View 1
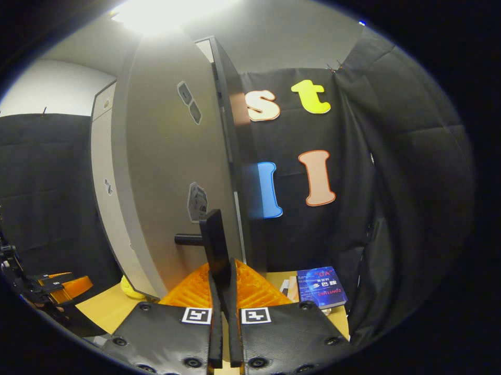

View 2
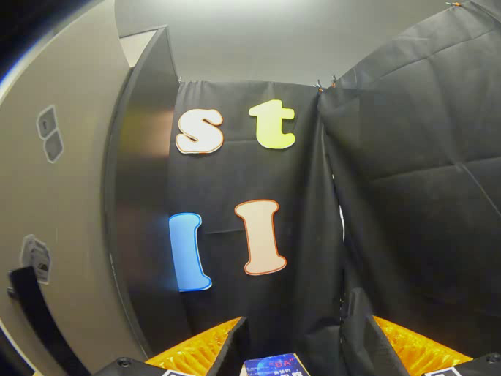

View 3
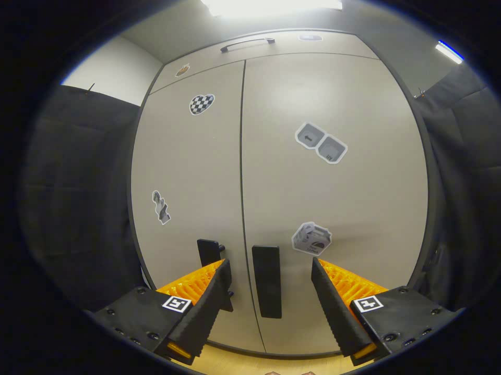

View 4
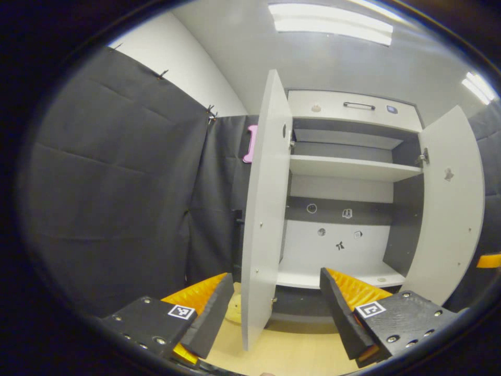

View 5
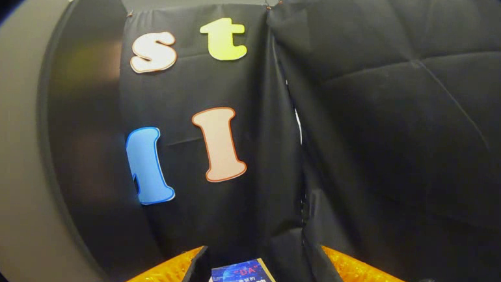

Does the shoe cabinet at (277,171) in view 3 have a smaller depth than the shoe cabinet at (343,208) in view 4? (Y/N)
Y.

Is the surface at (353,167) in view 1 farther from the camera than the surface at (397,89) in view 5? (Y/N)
Y.

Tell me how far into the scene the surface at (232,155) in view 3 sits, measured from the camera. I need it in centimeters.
22.1 centimetres.

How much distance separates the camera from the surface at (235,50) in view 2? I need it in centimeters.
107.6 centimetres.

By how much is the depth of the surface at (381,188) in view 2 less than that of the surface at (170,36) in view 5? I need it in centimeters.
18.2 centimetres.

